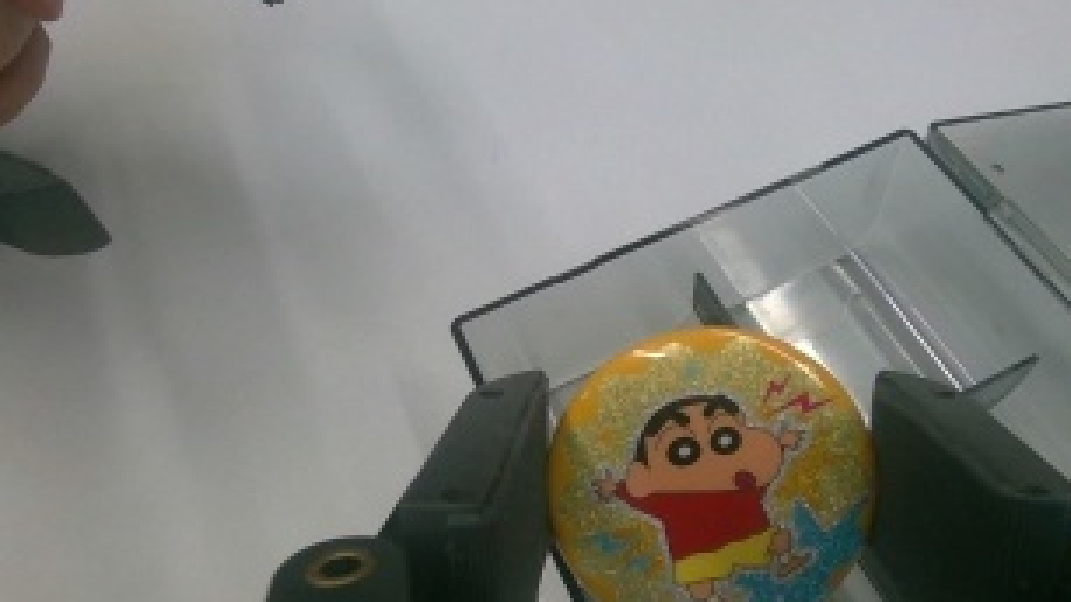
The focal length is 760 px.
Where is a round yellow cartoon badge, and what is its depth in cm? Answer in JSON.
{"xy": [708, 460], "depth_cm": 8.3}
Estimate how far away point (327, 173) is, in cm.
25.3
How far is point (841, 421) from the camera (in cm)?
8.4
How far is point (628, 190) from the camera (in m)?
0.243
